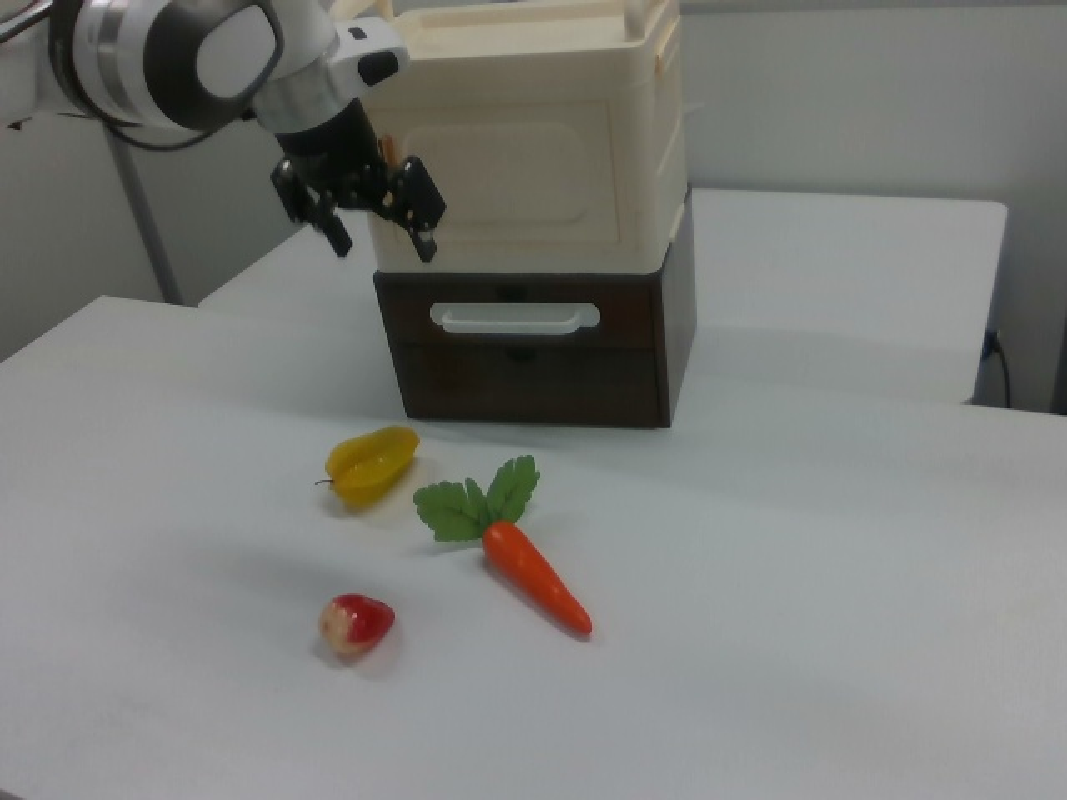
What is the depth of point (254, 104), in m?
0.787
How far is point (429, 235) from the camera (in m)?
0.907
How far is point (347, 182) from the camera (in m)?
0.871
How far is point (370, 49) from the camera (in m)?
0.787
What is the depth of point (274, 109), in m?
0.780
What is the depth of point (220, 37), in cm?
67.0
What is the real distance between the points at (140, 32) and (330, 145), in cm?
18.7
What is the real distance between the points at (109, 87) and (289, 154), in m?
0.170
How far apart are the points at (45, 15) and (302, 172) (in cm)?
21.7
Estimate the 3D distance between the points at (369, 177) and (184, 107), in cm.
20.3
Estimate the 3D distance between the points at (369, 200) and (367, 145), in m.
0.051
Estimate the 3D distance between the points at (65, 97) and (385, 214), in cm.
26.4
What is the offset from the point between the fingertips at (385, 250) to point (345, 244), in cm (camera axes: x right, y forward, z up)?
-4.0, 1.4, 0.8
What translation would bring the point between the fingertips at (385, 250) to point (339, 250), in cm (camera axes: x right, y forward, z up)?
-4.5, 0.5, 0.1
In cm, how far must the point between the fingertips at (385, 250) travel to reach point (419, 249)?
5.1
